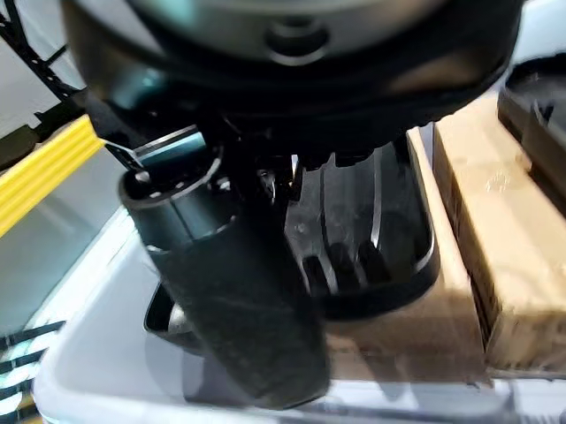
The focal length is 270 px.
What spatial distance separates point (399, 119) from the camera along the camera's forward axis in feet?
0.22

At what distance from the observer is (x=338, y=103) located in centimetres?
6.2

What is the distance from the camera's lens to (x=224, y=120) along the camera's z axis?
0.222 ft

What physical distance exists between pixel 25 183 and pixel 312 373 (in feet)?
1.59

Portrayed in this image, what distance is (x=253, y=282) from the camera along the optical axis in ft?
0.22

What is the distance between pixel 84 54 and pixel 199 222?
0.140 feet

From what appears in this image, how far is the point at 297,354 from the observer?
0.08 meters

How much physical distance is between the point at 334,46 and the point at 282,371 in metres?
0.08

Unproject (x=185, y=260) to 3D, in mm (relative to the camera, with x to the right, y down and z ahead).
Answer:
(-23, 9, 62)

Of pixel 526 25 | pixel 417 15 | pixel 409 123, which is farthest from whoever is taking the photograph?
pixel 526 25

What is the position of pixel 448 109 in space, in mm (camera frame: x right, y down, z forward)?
(43, -29, 69)

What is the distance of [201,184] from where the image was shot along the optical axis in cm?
5.7

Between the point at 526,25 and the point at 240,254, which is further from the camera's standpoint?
the point at 526,25

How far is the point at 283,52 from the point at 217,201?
3.4 cm

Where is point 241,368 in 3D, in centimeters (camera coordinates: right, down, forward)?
(-1.2, 4.2, 7.6)

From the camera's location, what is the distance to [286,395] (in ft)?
0.28

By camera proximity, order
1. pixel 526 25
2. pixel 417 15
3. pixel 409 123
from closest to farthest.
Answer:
pixel 417 15, pixel 409 123, pixel 526 25

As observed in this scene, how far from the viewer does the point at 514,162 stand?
0.742 feet

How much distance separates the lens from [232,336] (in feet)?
0.23

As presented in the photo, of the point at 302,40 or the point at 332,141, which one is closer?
the point at 302,40

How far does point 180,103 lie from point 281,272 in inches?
1.92

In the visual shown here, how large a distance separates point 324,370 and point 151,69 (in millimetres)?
93
